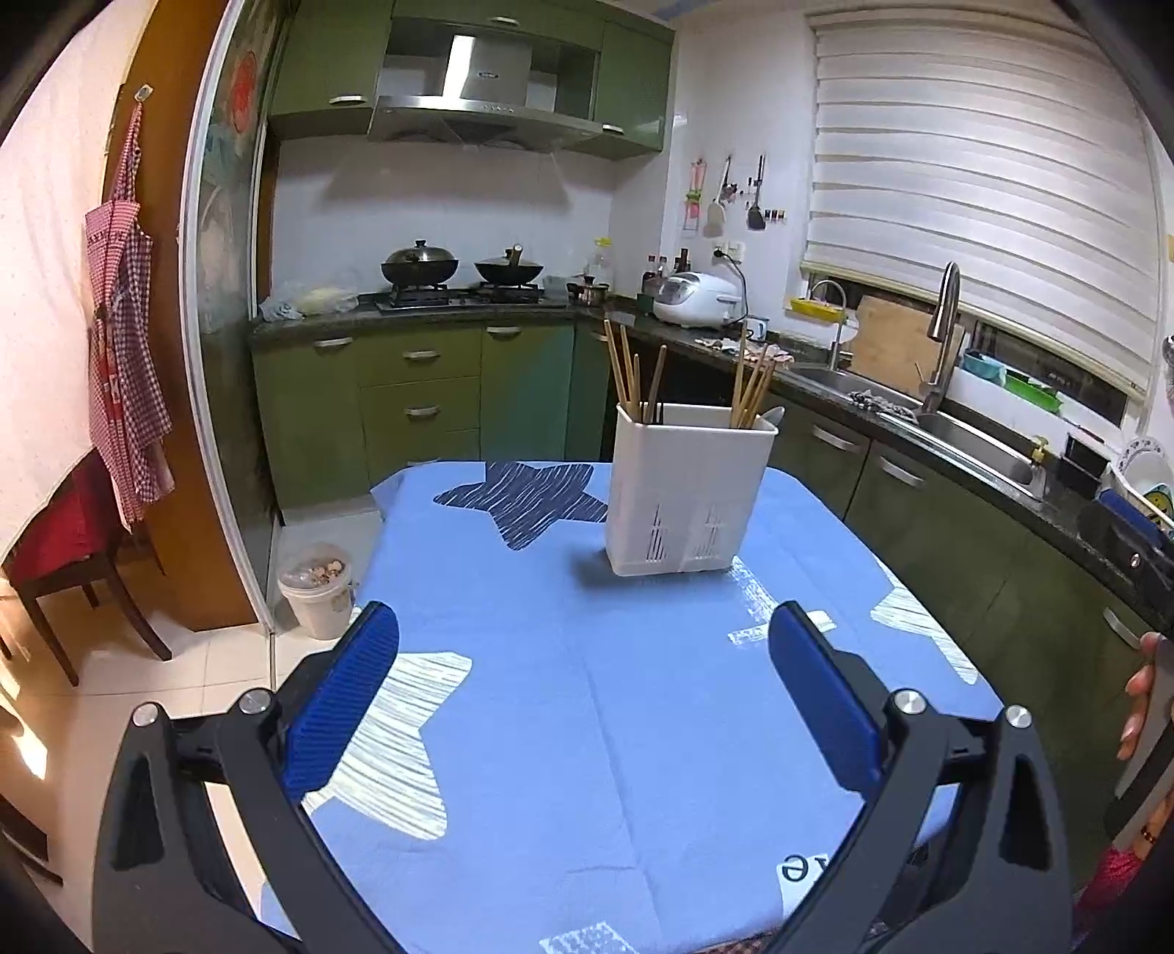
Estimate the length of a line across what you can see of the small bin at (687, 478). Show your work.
Physical size ≈ 16.6 cm
Opposite edges: (682, 571), (699, 405)
Size in pixels = √((699 - 682)² + (571 - 405)²) = 167 px
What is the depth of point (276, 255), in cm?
147.0
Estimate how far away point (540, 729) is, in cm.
27.7
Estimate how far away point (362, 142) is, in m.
1.414
